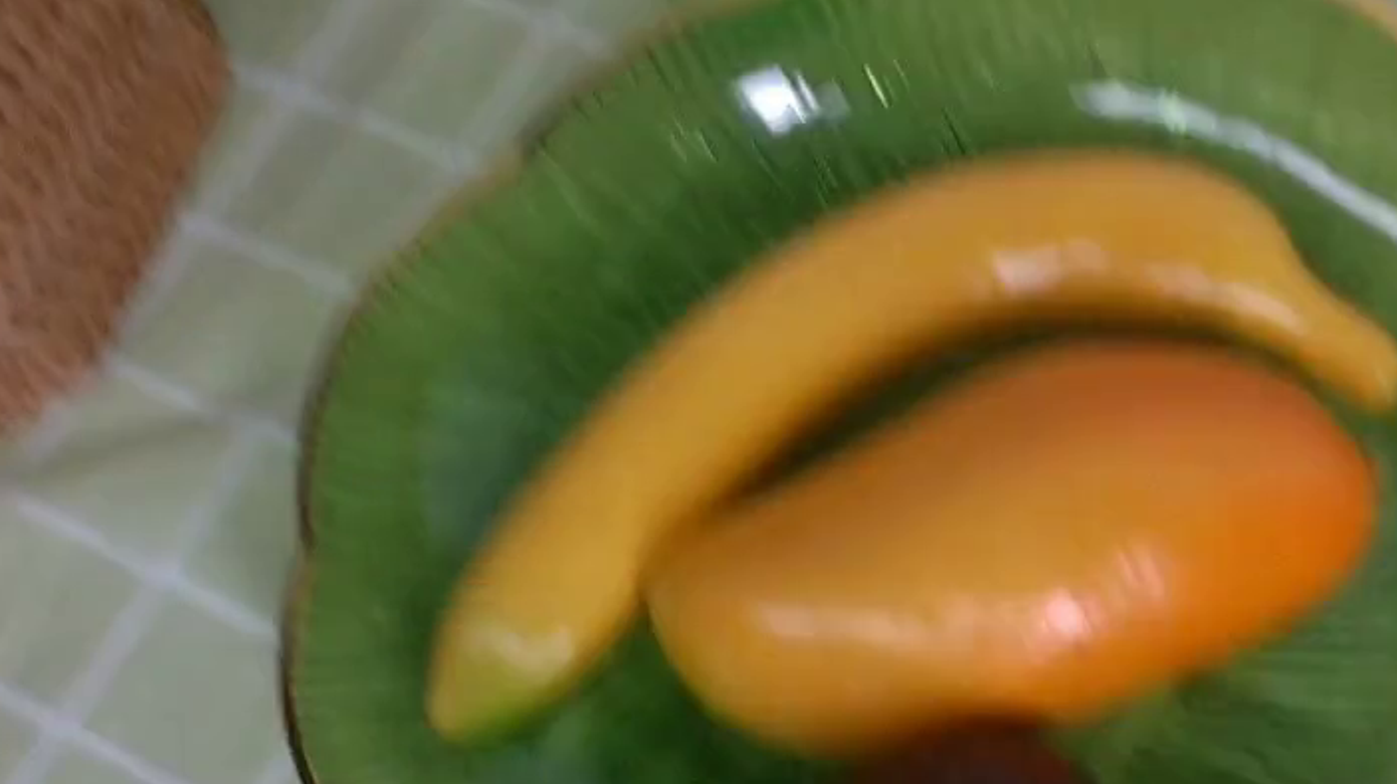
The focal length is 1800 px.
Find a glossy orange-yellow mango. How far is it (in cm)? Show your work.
Pixel: (1097, 520)
Edge pixels: (691, 688), (1333, 418)
Span in the image = √((1333 - 691)² + (688 - 418)²) = 696 px
Real span ≈ 11.9 cm
Depth = focal length · real span / span in the image = 1800 · 11.9 / 696 = 30.8 cm
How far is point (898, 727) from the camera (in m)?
0.307
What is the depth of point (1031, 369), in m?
0.321
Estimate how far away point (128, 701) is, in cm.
38.7
